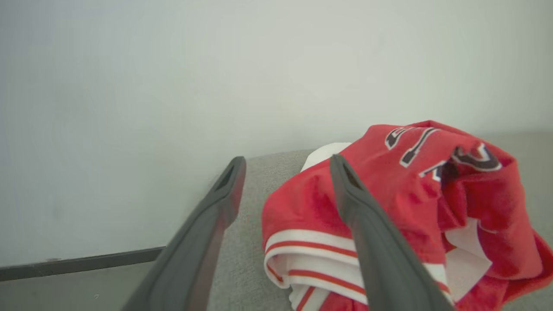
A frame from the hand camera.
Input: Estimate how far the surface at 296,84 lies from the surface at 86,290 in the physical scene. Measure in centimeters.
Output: 55.8 cm.
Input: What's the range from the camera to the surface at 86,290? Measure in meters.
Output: 0.399 m.
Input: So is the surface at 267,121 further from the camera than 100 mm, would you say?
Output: Yes.
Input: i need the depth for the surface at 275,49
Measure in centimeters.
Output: 28.4 cm.
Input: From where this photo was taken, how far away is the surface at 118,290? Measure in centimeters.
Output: 40.4 cm.
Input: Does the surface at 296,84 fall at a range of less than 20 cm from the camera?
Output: No.
